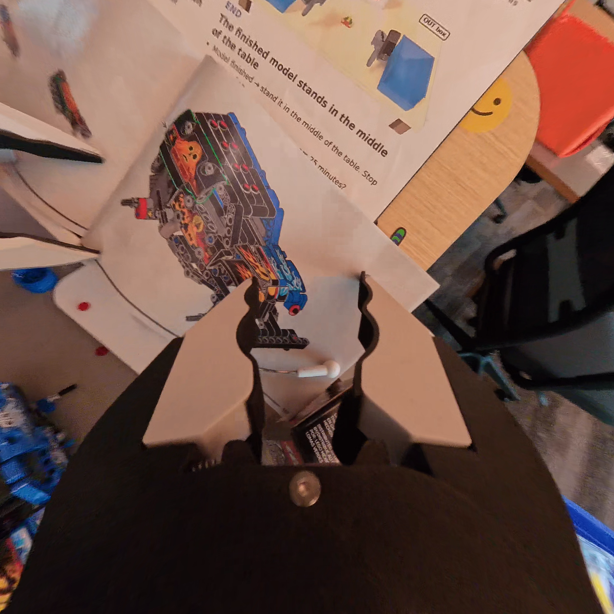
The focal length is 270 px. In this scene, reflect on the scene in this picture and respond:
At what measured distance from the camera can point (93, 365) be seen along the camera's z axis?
0.293 metres

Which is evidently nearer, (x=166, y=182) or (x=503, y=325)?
(x=166, y=182)

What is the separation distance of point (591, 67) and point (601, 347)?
3.094 feet

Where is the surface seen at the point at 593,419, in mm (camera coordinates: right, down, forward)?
(1584, 618, 1473)

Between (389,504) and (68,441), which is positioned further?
(68,441)

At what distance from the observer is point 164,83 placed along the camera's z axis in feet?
0.460

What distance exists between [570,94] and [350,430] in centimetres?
148.7

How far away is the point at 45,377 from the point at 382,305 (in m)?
0.350

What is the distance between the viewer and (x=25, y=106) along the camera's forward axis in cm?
15.8

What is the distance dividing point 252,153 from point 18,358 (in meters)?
0.334

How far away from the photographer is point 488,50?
0.122 m

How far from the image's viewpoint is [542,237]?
0.884m

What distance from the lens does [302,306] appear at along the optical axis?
151 mm

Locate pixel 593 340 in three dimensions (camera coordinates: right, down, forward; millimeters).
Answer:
(919, 107, 850)

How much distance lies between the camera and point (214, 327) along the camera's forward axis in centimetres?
9.5

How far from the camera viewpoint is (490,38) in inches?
4.79

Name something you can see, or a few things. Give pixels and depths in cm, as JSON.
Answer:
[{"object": "model", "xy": [21, 443], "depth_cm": 19.4}]

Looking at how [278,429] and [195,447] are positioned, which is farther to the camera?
[278,429]
